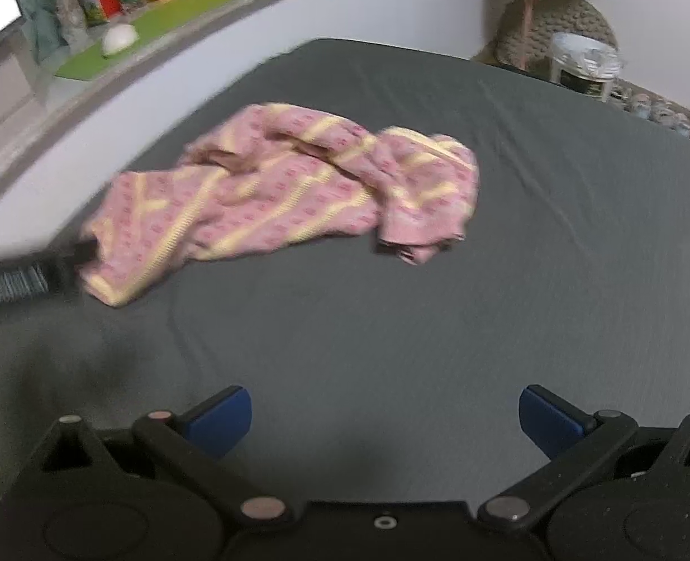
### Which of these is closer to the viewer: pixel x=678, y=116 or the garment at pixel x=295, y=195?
garment at pixel x=295, y=195

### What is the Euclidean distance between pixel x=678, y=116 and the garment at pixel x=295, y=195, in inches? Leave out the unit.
55.8

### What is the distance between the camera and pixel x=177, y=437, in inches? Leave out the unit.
3.2

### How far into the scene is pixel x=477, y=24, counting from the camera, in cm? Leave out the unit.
127.9

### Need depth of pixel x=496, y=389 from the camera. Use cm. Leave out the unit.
29.8

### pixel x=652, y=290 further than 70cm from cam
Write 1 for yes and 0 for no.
0

